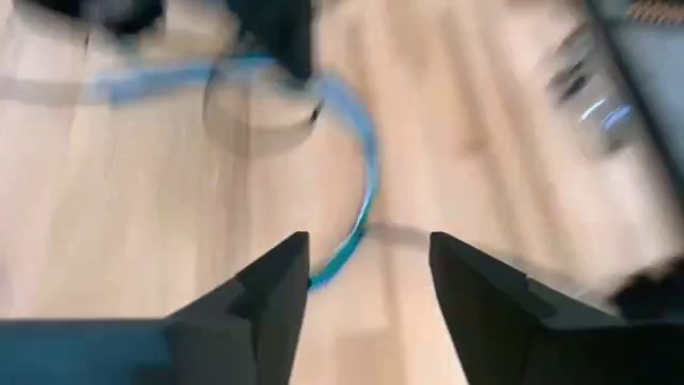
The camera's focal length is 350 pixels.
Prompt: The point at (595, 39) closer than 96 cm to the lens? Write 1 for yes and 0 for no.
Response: 1

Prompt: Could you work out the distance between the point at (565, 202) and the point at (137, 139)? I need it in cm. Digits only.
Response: 36.8

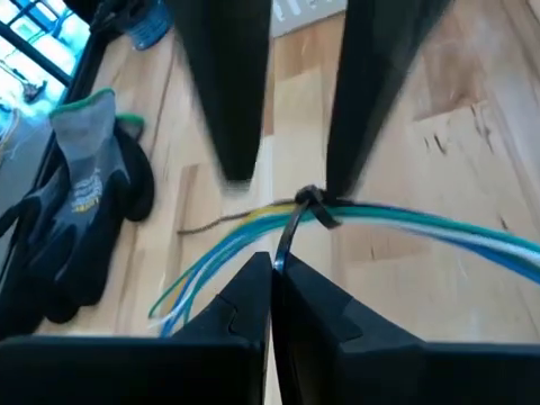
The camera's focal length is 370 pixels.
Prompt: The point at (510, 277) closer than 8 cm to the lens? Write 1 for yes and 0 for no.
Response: 0

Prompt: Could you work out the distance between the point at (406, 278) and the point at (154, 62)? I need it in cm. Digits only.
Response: 36.7

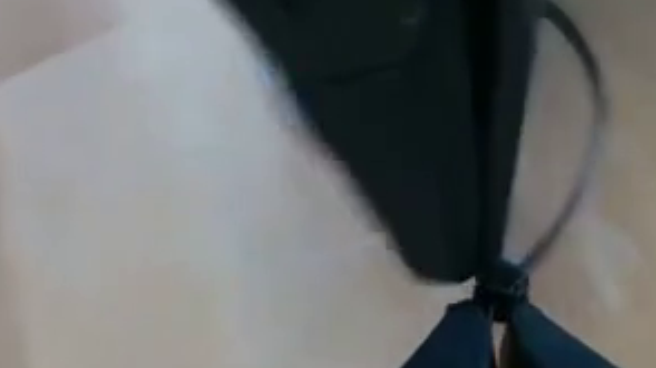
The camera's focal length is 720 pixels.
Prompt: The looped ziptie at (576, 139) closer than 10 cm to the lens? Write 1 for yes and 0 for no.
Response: 0

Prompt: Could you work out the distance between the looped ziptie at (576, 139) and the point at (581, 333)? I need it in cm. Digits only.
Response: 4.2

